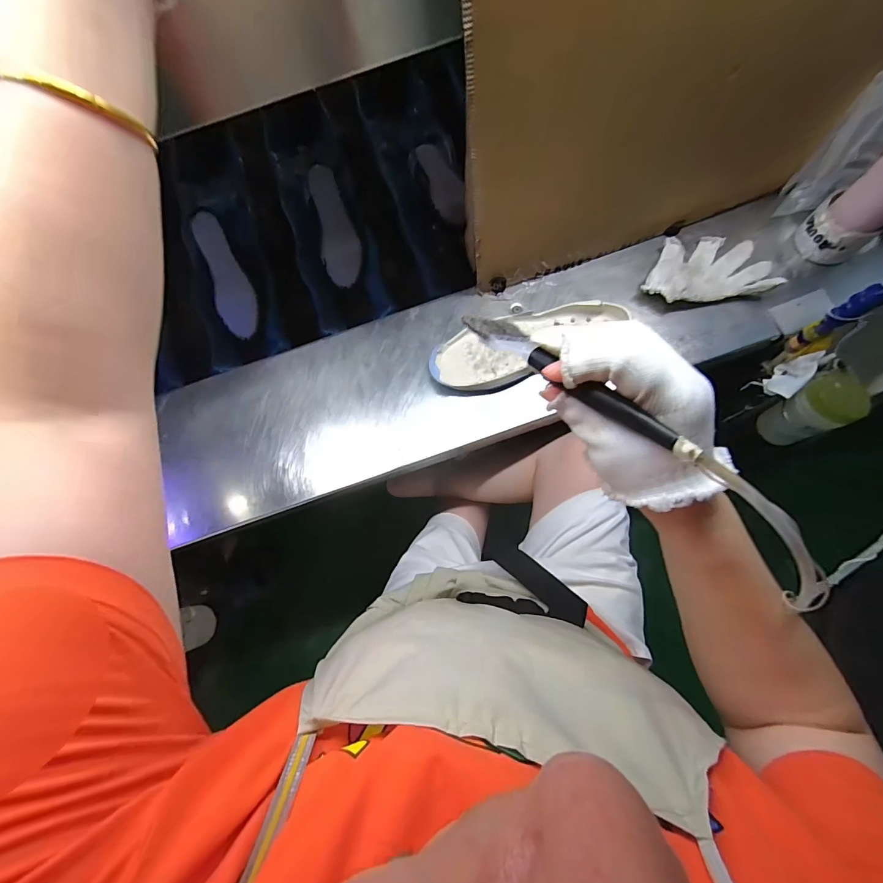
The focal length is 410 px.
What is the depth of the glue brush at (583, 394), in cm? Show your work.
Edge pixels: (466, 316), (698, 458)
Actual size parallel to the image plane ≈ 16.5 cm
Apparent size = sqrt((698 - 466)^2 + (458 - 316)^2) = 272 px
Depth = focal length * actual size / apparent size = 410 * 16.5 / 272 = 24.9 cm
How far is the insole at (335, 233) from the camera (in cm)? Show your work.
Edge pixels: (324, 166), (346, 287)
Actual size parallel to the image plane ≈ 21.2 cm
Apparent size = sqrt((346 - 324)^2 + (287 - 166)^2) = 123 px
Depth = focal length * actual size / apparent size = 410 * 21.2 / 123 = 70.7 cm
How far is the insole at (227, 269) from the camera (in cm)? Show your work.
Edge pixels: (205, 211), (248, 339)
Actual size parallel to the image plane ≈ 22.6 cm
Apparent size = sqrt((248 - 205)^2 + (339 - 211)^2) = 135 px
Depth = focal length * actual size / apparent size = 410 * 22.6 / 135 = 68.6 cm
